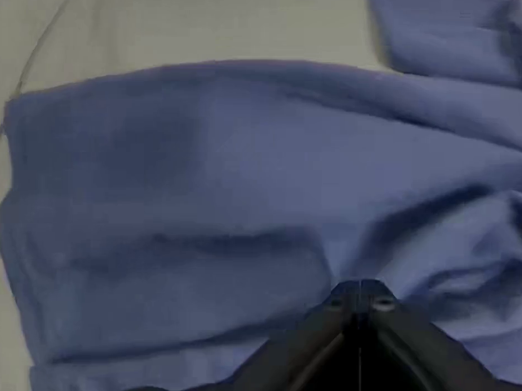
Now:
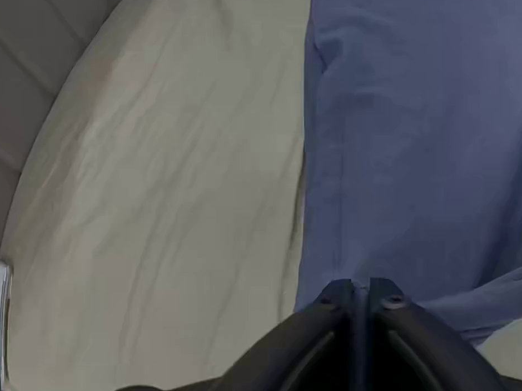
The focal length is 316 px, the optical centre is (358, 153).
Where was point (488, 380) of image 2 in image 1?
on the gripper
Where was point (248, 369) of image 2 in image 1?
on the gripper
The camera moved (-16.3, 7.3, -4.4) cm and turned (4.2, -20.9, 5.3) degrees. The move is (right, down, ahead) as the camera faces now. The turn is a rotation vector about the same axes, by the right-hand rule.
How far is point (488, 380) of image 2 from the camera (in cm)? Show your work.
Match in image 1: it moves with the camera, so can't triangulate
Depth: about 5.2 cm
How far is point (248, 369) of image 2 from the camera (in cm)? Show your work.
Match in image 1: it moves with the camera, so can't triangulate
Depth: about 5.8 cm
